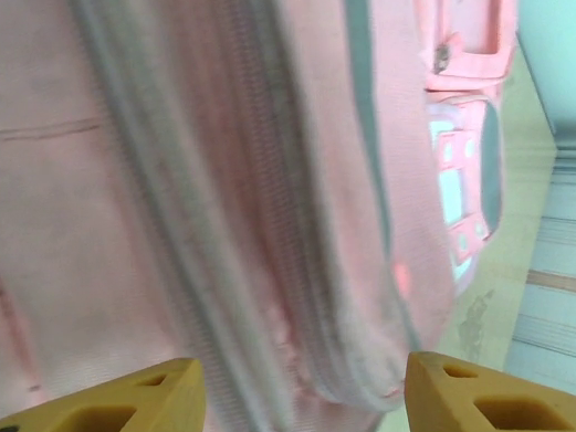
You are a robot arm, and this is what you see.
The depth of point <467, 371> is 3.1 in.
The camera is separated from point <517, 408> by 2.8 in.
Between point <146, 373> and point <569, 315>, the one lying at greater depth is point <569, 315>.
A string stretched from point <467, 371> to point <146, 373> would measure 2.4 in.
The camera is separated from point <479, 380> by 2.9 in.
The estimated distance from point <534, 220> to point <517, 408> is 29.4 in.
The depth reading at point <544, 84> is 29.2 in.
